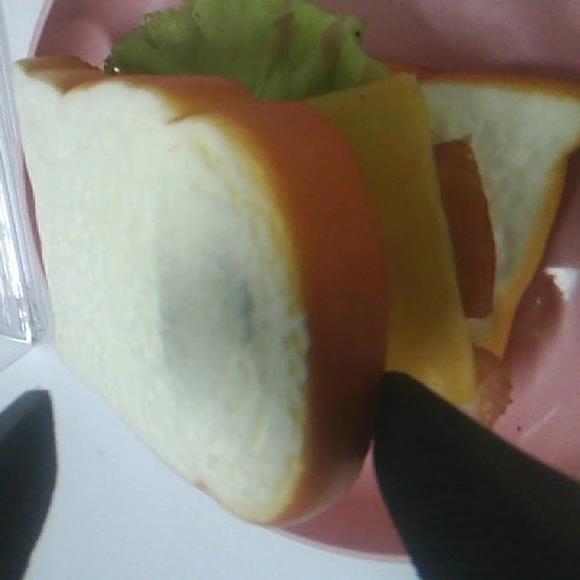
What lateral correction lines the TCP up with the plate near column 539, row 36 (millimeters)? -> My estimate is 76mm to the right.
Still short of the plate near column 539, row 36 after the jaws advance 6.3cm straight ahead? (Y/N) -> N
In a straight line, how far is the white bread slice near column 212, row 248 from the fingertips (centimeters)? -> Looks like 4cm.
